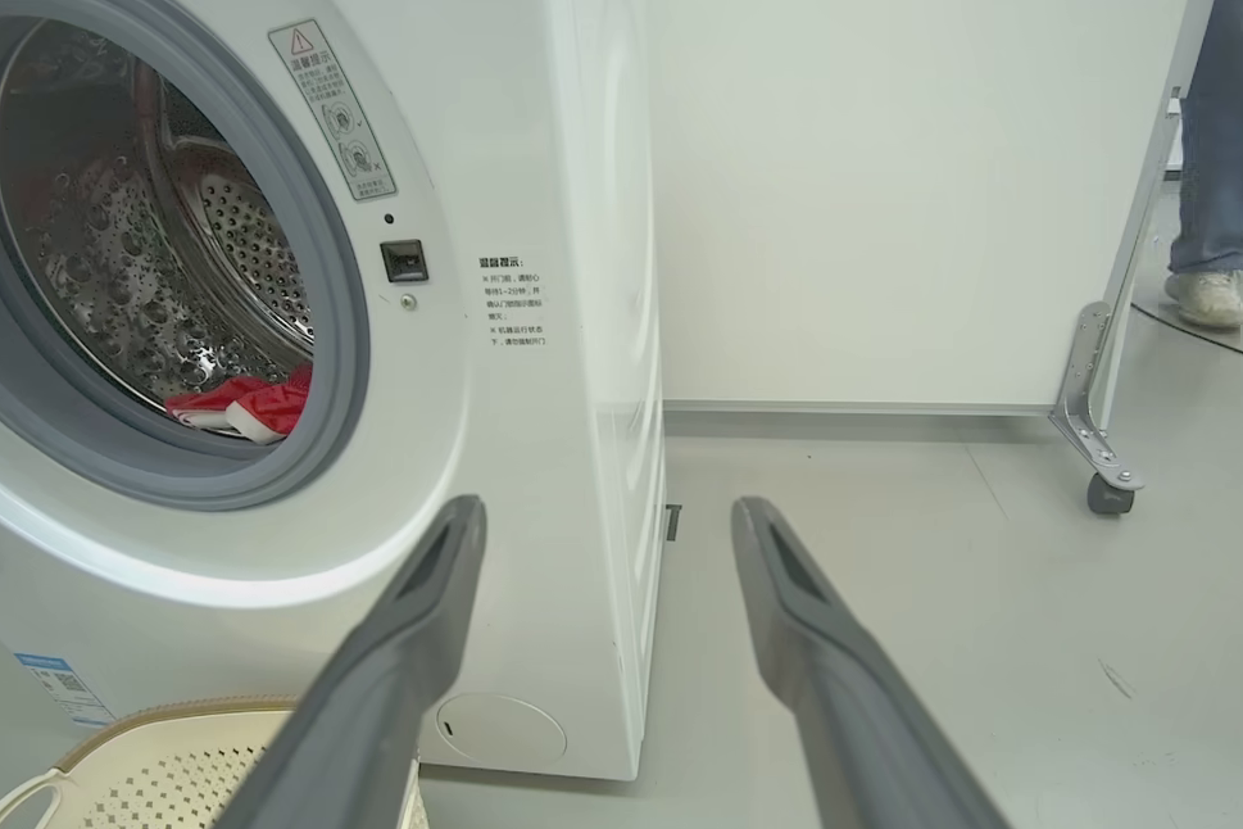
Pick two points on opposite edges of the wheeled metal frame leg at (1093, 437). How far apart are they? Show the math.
Physical size ≈ 24.1 cm
Opposite edges: (1075, 333), (1108, 514)
Size in the image = sqrt((1108 - 1075)^2 + (514 - 333)^2) = 184 px
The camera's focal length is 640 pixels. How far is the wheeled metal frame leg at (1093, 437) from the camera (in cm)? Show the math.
Distance = focal length * physical size / size in the image = 640 * 24.1 / 184 = 83.8 cm
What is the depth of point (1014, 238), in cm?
76.0
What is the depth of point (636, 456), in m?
0.485
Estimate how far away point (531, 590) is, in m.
0.422
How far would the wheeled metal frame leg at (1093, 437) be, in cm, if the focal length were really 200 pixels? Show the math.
Distance = focal length * physical size / size in the image = 200 * 24.1 / 184 = 26.2 cm
